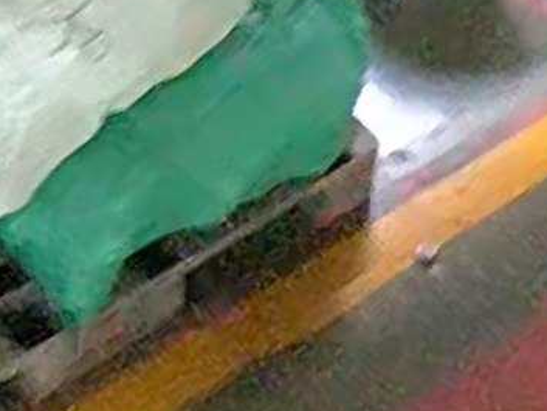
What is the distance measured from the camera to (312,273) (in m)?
1.73

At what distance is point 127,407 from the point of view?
1597mm

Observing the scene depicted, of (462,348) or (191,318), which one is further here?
(462,348)

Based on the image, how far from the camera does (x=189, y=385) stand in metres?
1.64

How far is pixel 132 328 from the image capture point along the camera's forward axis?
1.59 m

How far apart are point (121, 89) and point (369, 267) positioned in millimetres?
537

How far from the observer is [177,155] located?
1.54 metres

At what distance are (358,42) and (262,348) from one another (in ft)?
1.57

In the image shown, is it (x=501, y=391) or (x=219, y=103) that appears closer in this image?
(x=219, y=103)

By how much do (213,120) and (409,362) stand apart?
1.756ft

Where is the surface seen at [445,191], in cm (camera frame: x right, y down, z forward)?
(28.6, -2.3, 186.5)

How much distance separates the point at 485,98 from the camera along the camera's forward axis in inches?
78.65

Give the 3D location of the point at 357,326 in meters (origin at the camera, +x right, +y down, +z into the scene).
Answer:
(0.131, 0.188, 1.778)

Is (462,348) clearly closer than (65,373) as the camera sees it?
No

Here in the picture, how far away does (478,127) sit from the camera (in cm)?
193.7

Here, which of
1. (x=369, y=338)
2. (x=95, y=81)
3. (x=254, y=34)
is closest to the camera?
(x=95, y=81)

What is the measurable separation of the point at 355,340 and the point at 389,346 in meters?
0.06

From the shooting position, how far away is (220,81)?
5.106ft

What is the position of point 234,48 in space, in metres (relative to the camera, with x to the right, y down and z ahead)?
(-0.054, -0.218, 1.561)

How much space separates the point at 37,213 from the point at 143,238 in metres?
0.16

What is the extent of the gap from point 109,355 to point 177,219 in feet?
0.68

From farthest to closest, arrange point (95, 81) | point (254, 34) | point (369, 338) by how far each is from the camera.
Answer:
point (369, 338) > point (254, 34) > point (95, 81)

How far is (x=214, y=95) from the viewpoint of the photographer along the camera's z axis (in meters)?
1.56
